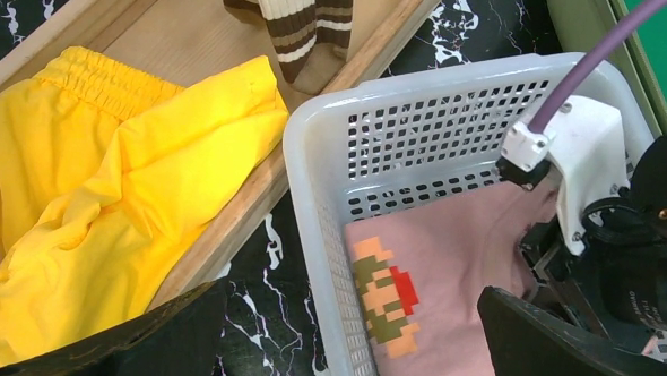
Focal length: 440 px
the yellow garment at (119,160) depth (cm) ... 30
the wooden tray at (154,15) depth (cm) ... 42
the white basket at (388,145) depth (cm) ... 37
